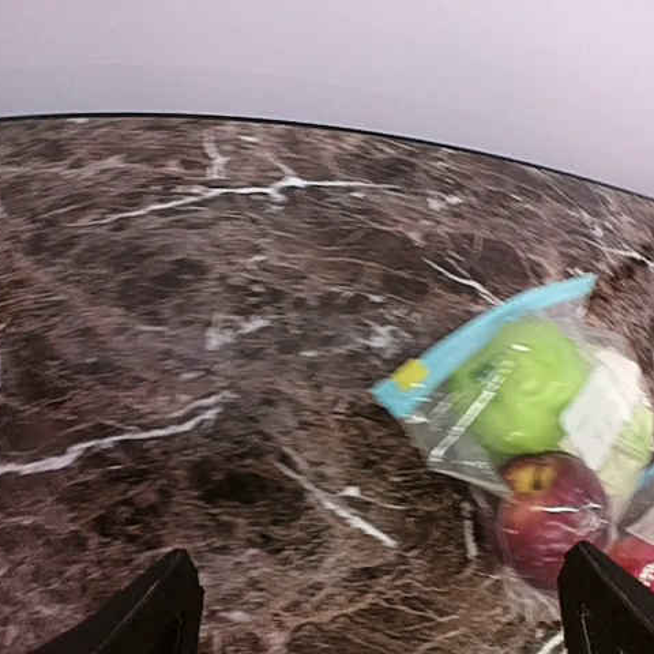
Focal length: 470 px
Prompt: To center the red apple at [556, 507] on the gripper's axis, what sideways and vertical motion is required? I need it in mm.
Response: 84 mm right, 69 mm down

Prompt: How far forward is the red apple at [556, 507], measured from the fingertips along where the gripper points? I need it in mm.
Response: ~84 mm

